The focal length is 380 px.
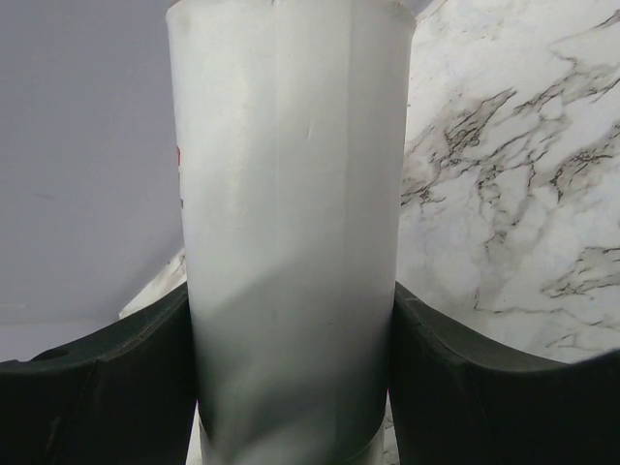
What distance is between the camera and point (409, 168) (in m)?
0.220

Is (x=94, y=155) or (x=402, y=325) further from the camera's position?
(x=94, y=155)

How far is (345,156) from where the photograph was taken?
0.276 feet

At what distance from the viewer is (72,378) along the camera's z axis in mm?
60

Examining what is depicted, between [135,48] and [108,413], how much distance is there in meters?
0.180

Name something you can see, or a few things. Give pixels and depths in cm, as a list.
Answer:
- white tube [290,194]: 8.4 cm

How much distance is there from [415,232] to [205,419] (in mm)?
148

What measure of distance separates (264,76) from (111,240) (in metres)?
0.303

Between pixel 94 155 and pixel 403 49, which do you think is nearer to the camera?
pixel 403 49

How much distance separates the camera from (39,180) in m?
0.240

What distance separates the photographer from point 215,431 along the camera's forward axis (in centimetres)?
10.6

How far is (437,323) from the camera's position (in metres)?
0.097

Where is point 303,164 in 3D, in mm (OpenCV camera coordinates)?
(-2, -16, 82)

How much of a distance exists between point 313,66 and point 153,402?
3.34 inches

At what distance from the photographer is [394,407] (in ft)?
0.391

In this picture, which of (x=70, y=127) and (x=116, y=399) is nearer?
(x=116, y=399)

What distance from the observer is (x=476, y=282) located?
0.191 m

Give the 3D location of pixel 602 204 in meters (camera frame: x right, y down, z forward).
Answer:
(0.124, -0.014, 0.160)
